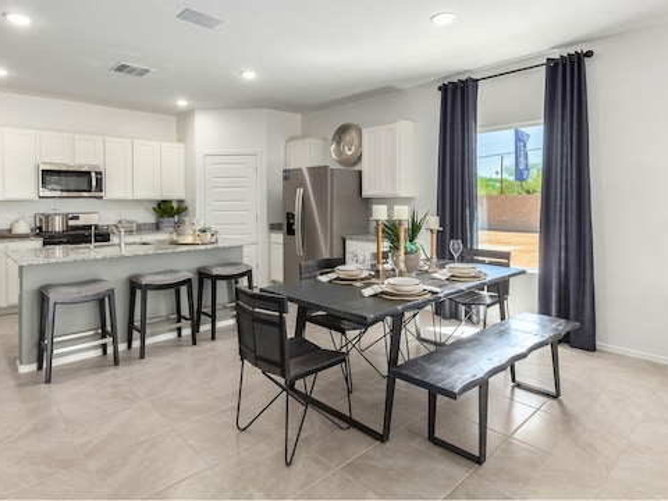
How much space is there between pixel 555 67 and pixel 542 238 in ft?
5.07

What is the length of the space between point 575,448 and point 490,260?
1.86 meters

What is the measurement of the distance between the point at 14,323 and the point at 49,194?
5.43 feet

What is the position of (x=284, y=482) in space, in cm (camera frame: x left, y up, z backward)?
(24, -111, -213)

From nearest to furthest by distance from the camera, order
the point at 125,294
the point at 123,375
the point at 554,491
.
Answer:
the point at 554,491
the point at 123,375
the point at 125,294

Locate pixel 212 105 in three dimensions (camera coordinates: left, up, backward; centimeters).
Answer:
(172, 204, -620)

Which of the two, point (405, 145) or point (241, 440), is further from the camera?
point (405, 145)

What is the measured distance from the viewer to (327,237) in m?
5.72

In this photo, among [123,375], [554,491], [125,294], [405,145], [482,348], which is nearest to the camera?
[554,491]

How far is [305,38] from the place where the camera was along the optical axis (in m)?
3.83

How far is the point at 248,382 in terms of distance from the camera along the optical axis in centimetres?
330

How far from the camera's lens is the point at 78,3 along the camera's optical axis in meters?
3.04

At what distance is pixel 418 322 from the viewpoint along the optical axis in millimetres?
4990

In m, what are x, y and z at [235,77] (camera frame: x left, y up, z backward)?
(1.10, 1.93, -4.93)

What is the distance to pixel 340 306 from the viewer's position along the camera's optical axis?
244cm

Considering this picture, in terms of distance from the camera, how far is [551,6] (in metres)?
3.33

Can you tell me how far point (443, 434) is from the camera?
260cm

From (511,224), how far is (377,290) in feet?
8.97

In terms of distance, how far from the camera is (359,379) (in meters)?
3.37

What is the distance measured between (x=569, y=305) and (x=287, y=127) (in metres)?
4.58

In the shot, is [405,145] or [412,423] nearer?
[412,423]

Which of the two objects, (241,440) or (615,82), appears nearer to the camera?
(241,440)

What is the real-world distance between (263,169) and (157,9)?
3442 millimetres
